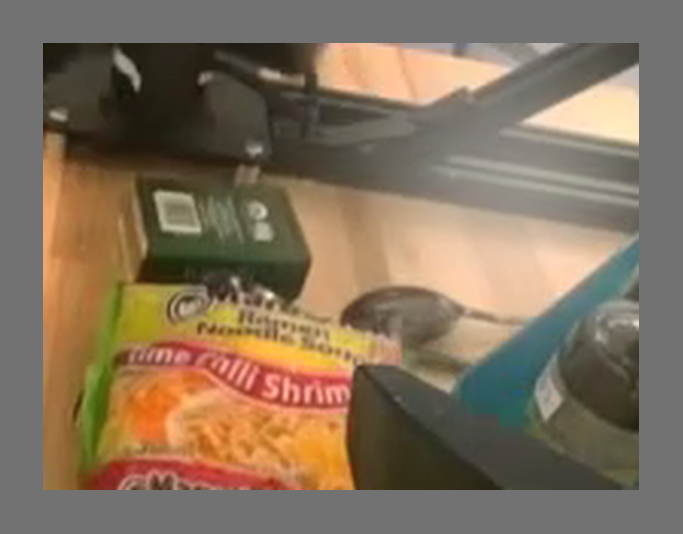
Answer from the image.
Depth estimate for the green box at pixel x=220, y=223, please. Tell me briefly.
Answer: About 46.7 cm from the camera.
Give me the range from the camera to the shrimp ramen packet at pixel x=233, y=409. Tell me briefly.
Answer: Estimated at 36.9 cm.
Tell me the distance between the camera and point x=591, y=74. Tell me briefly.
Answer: I'd say 54.7 cm.
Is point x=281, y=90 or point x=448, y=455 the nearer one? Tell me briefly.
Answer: Point x=448, y=455, I think.
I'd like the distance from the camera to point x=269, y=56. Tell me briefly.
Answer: The camera is 24.4 cm from point x=269, y=56.
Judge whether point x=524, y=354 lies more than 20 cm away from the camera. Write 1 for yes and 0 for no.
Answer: 1
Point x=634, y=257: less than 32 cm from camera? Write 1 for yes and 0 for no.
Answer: 0
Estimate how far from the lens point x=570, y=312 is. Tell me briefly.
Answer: The depth is 42.1 cm.
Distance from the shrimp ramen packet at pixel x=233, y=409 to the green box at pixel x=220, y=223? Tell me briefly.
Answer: Somewhere around 12.4 cm.
